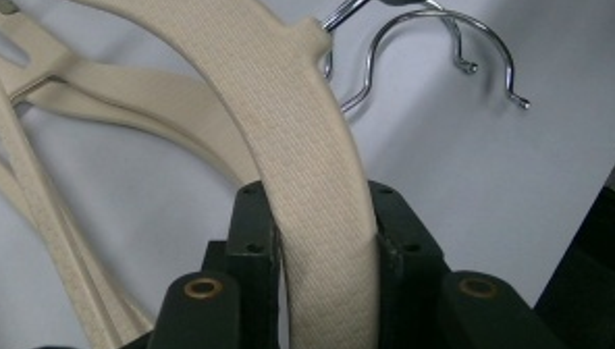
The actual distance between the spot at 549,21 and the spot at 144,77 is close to 147 mm.
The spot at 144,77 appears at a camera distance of 151 mm.
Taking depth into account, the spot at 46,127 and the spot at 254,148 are 103 mm apart.
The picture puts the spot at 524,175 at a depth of 151 mm.
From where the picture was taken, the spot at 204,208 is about 139 mm away.
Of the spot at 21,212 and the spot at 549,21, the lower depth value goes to the spot at 21,212.
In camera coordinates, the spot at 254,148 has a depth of 80 mm.
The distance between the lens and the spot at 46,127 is 146 mm.
